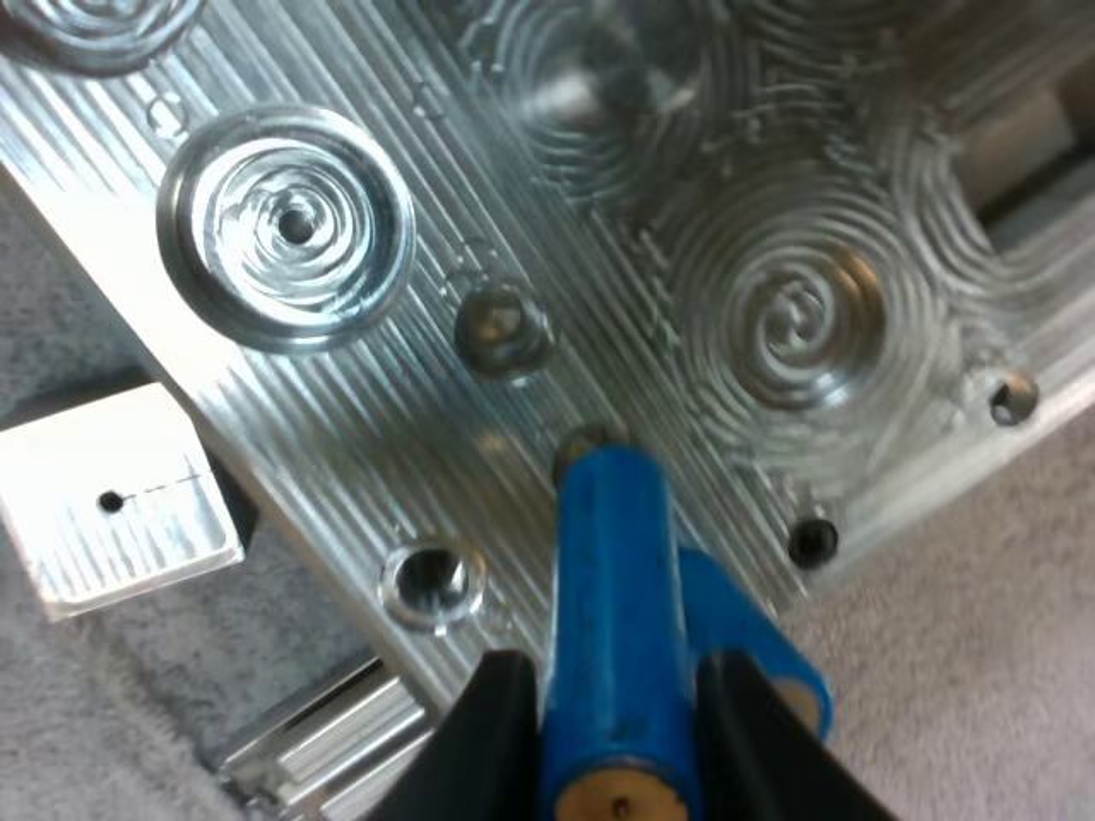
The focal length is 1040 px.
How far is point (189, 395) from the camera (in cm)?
17.4
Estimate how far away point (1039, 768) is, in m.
0.297
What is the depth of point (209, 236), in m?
0.171
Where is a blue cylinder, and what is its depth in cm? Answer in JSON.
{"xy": [621, 685], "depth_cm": 10.0}
